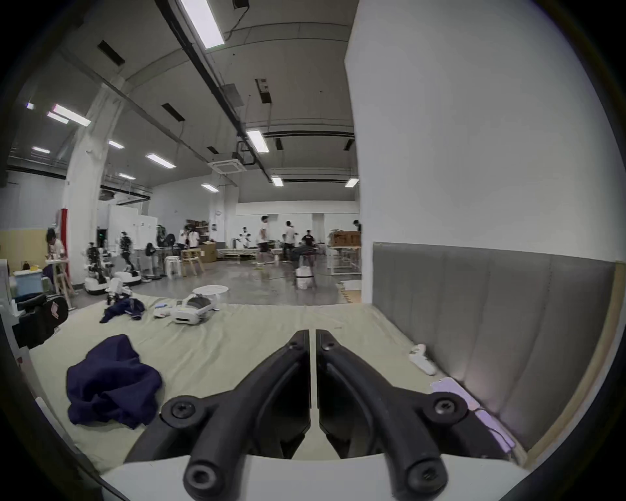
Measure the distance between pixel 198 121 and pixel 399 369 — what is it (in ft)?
25.354

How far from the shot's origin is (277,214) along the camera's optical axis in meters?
7.414

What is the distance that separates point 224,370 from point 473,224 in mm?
834

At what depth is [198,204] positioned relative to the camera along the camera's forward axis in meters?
7.247

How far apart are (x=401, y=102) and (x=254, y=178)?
792.7cm

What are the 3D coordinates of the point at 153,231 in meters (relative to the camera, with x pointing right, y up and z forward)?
(-4.806, 0.599, 4.227)

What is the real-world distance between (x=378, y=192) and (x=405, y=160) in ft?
1.266

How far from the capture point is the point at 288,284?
368.1 centimetres

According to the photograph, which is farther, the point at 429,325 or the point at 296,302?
the point at 296,302

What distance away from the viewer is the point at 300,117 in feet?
17.244

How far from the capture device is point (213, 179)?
7.496 m

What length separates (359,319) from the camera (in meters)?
0.870

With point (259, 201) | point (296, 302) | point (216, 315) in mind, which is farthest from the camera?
point (259, 201)

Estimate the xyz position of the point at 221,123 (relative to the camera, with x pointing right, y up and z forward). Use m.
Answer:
(-3.236, 4.547, 5.043)

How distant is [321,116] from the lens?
5.200 meters

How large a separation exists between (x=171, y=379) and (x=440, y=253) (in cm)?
88.9

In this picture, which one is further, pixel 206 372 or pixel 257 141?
pixel 257 141

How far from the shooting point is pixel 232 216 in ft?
24.188

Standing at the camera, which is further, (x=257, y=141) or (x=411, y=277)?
(x=257, y=141)

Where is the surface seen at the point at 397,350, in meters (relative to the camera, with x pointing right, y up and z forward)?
(0.306, -0.359, 0.567)

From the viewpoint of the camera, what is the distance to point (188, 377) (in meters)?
0.384

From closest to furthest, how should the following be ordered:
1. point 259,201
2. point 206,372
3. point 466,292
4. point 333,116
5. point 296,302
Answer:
point 466,292 < point 206,372 < point 296,302 < point 333,116 < point 259,201

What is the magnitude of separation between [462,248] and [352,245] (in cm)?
403.0
